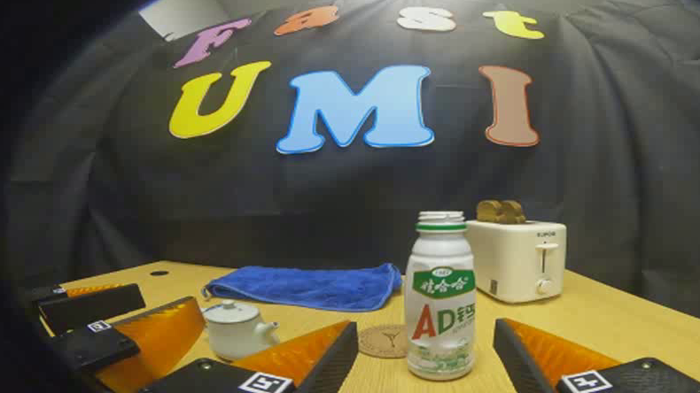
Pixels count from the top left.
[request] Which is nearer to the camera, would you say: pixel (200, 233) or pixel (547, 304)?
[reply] pixel (547, 304)
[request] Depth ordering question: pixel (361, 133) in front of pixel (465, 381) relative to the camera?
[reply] Nope.
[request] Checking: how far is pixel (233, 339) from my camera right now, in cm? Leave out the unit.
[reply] 21.3
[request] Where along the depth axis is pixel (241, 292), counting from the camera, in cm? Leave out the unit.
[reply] 43.2
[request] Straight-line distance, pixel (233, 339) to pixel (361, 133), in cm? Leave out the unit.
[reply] 54.5
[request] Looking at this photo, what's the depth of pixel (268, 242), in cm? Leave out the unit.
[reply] 65.6
